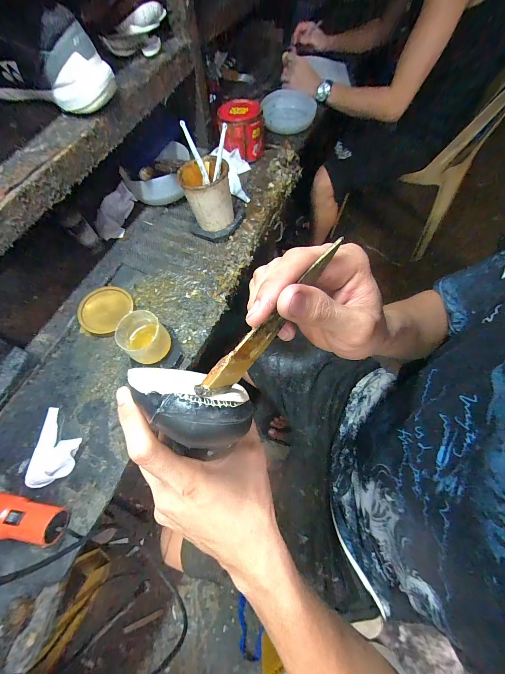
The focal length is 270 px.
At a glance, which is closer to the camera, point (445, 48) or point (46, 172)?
point (46, 172)

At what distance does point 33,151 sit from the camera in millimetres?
381

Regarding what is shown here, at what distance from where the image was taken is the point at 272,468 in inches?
19.28

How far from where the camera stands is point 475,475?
0.206 m

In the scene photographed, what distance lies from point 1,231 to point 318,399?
540 millimetres

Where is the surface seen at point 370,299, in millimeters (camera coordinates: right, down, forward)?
(83, -27, 192)

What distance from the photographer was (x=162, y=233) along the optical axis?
0.577 metres

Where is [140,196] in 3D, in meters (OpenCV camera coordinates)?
(-0.248, -0.310, 0.602)

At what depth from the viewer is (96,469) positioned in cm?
39.1

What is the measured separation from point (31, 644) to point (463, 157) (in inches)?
61.82

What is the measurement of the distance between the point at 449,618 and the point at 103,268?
0.665 meters

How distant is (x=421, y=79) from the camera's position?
28.79 inches

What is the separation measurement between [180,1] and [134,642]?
1.532 meters

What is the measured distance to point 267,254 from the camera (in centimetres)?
58.3

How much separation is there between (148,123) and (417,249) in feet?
4.307

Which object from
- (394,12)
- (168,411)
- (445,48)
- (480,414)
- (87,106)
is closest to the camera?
(168,411)

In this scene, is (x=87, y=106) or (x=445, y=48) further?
(x=445, y=48)

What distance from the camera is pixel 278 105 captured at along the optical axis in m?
0.781

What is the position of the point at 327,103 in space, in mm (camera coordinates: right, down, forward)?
(224, -694, 810)

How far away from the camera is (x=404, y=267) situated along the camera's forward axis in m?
1.395

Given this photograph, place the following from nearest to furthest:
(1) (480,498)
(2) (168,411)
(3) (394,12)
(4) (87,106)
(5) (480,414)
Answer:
(2) (168,411), (1) (480,498), (5) (480,414), (4) (87,106), (3) (394,12)

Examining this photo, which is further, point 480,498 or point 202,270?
point 202,270

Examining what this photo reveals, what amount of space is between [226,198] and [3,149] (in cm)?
35.6
